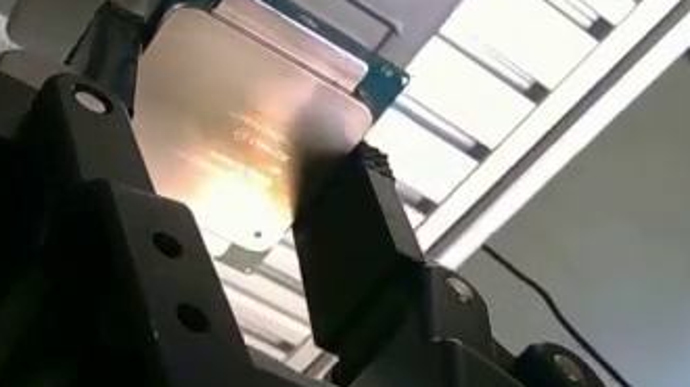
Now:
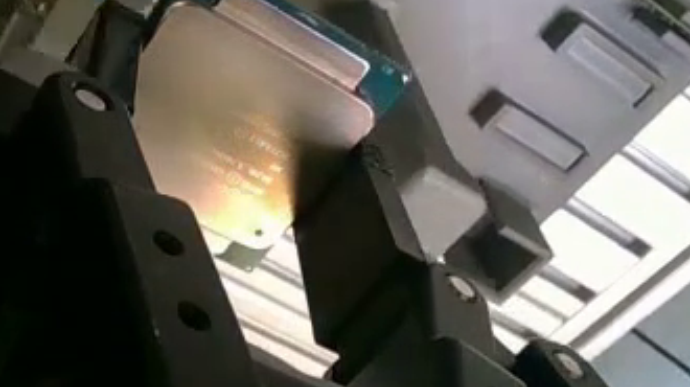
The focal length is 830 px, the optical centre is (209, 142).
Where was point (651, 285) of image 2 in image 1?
[496, 194]
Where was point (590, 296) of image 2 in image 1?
[432, 206]
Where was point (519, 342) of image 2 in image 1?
hidden
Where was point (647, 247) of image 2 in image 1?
[488, 151]
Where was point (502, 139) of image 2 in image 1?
hidden
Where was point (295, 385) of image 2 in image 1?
on the gripper
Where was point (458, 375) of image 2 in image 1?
on the gripper
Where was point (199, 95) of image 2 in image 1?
moved
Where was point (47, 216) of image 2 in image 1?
on the gripper
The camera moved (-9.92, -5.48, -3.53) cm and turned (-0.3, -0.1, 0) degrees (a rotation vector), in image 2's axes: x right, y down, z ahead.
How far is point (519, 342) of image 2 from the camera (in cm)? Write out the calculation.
Same point in image 1: hidden, so can't triangulate
Estimated depth ~ 47.9 cm
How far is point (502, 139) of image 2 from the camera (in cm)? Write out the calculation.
Same point in image 1: hidden, so can't triangulate
Estimated depth ~ 38.4 cm
